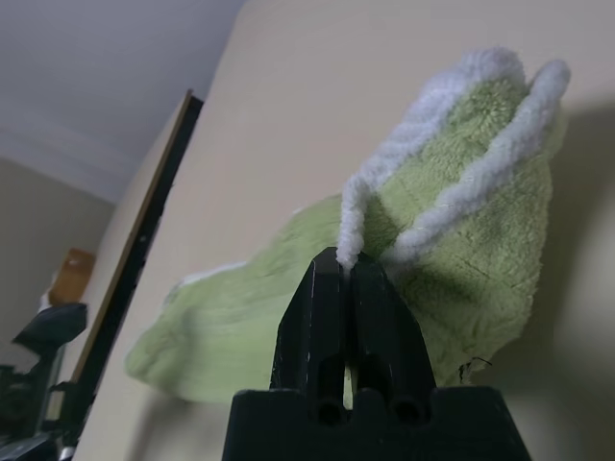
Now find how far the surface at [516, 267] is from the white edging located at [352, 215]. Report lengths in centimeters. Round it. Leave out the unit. 5
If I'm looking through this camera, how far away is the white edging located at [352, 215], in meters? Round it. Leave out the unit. 0.12
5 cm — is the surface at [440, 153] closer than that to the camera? No
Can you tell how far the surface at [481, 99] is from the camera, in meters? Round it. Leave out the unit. 0.11
